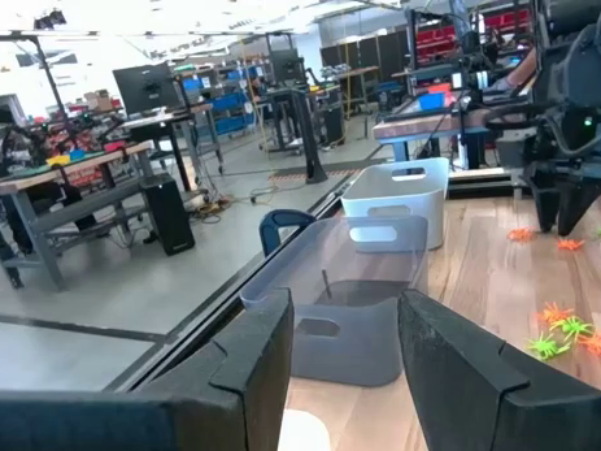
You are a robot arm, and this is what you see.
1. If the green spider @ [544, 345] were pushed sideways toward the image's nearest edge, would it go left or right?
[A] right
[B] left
A
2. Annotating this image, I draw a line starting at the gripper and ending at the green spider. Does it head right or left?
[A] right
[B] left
A
